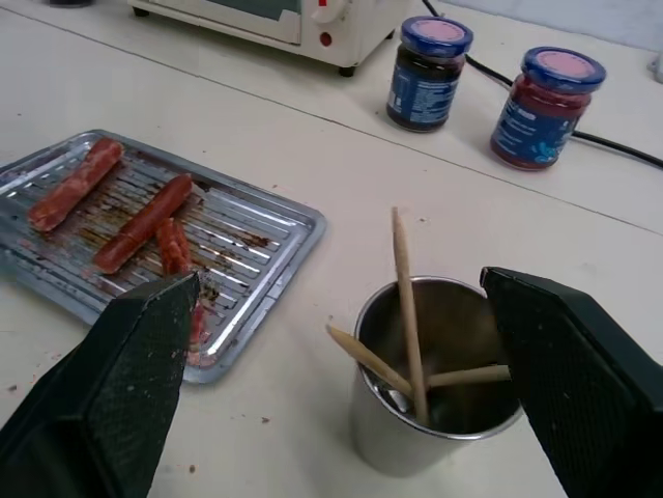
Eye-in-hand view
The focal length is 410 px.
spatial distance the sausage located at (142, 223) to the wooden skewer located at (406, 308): 7.2 inches
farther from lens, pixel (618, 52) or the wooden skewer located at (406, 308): pixel (618, 52)
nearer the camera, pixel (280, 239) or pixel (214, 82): pixel (280, 239)
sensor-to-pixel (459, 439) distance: 5.2 inches
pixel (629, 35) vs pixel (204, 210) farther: pixel (629, 35)
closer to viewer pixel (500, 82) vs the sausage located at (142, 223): the sausage located at (142, 223)
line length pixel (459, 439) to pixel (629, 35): 25.3 inches
